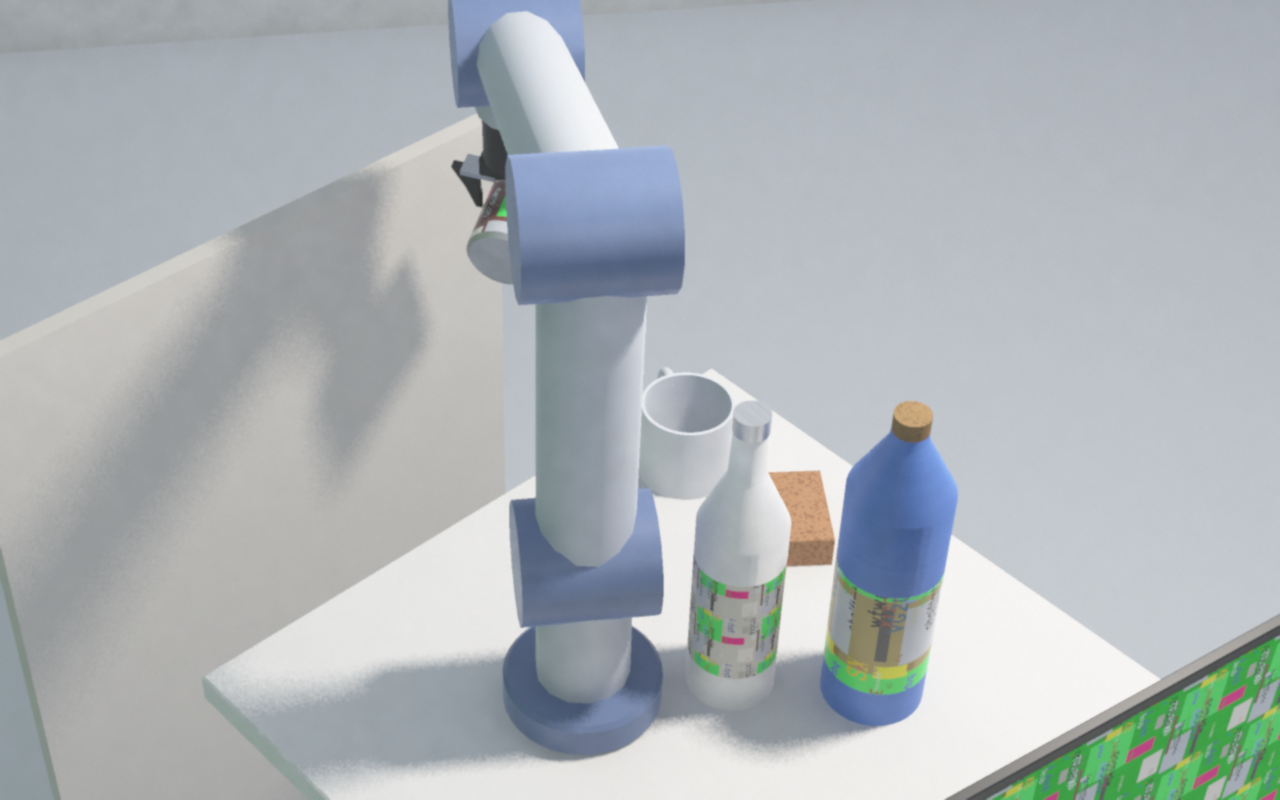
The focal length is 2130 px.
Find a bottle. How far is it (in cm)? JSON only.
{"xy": [738, 573], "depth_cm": 168.0}
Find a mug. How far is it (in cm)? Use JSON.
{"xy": [682, 453], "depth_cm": 193.9}
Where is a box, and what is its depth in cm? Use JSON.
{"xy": [806, 517], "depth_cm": 191.8}
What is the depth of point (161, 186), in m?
3.70
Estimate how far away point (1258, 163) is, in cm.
385.8
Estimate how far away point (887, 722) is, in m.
1.78
